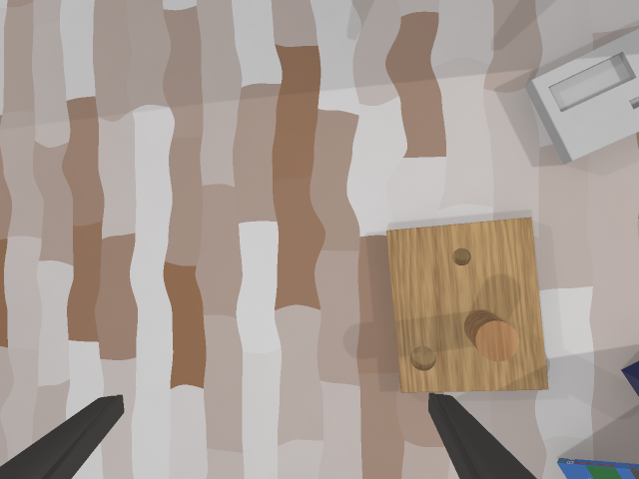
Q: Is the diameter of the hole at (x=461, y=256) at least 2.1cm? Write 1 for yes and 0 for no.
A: 0
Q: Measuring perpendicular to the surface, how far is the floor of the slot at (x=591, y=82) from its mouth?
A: about 0.5cm
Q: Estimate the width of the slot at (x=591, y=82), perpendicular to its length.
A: about 2.0cm
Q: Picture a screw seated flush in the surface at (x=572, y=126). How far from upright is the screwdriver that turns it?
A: about 0°
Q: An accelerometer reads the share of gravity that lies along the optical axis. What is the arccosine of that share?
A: about 10°
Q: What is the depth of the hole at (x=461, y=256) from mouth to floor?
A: about 0.6cm
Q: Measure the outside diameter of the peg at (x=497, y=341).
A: about 2.5cm
